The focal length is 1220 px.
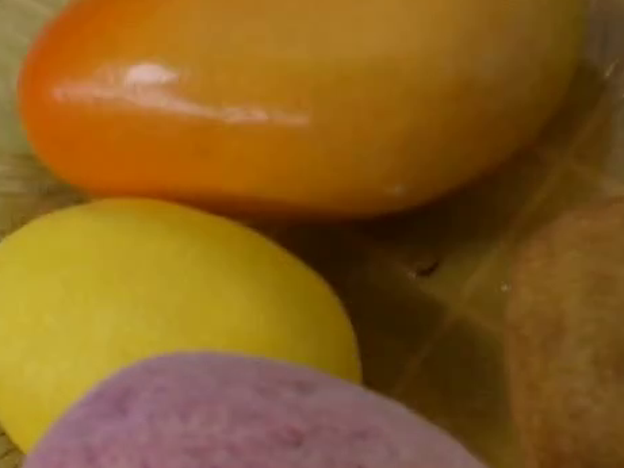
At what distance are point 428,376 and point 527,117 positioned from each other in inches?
2.08

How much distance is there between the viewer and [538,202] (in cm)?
24.6

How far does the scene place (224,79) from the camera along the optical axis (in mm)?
216

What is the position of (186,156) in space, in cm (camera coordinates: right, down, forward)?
(-2.3, -1.4, 22.2)

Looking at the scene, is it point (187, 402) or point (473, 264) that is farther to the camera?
point (473, 264)

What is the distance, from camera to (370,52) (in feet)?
0.702

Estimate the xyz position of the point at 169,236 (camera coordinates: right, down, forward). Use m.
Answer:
(-0.024, 0.000, 0.208)

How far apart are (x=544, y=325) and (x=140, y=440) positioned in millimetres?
120

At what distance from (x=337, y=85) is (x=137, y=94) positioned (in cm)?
3.6

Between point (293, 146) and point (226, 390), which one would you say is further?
point (293, 146)

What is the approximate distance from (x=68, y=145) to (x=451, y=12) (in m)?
0.075

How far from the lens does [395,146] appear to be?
8.60 inches

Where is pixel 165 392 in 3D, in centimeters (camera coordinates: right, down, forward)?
(-1.3, 1.5, 11.2)

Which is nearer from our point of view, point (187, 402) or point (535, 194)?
point (187, 402)

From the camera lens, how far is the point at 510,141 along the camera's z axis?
0.230m

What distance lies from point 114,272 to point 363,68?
56 millimetres

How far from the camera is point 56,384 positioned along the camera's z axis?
0.645ft

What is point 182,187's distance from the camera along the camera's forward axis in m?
0.227

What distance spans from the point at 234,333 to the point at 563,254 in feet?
0.200

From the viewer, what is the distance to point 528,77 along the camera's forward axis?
225 millimetres

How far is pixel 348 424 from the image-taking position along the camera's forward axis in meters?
0.111
